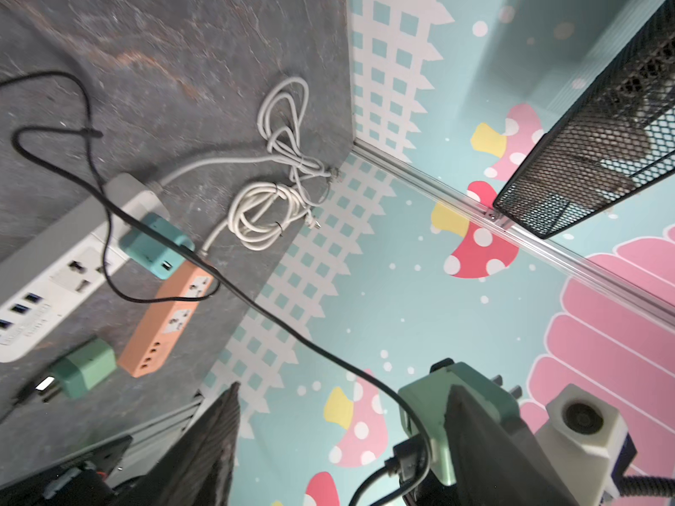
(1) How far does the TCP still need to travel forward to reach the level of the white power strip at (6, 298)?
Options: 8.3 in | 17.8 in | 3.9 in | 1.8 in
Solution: 3.9 in
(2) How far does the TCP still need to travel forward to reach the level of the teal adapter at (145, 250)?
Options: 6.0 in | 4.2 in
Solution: 6.0 in
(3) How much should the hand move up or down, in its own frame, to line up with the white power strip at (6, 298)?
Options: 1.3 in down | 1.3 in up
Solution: 1.3 in down
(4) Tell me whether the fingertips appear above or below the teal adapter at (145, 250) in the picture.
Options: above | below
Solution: below
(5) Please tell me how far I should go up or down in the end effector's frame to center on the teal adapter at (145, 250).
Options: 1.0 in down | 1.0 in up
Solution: 1.0 in down
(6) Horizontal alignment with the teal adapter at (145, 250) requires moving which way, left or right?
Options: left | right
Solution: left
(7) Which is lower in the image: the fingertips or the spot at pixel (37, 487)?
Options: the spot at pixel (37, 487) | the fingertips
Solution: the spot at pixel (37, 487)
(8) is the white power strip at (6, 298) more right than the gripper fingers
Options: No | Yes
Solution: No
